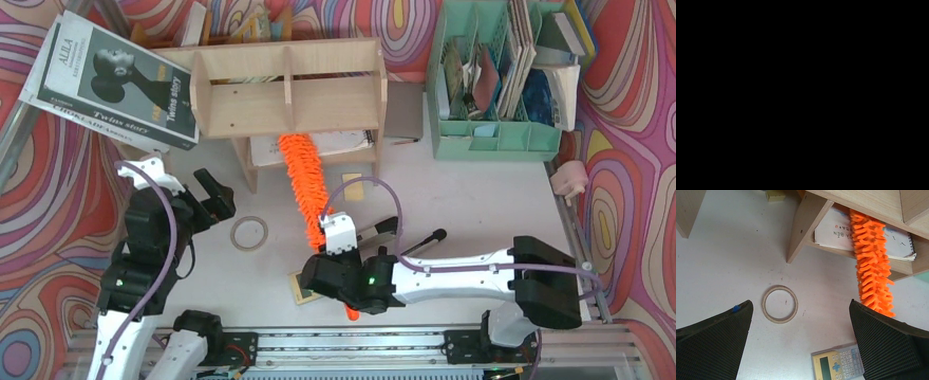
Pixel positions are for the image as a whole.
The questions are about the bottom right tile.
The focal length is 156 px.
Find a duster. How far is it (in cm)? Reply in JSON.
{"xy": [871, 265], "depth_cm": 30.0}
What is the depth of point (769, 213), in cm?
45.5
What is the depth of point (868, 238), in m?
0.30
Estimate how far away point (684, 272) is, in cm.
34.3
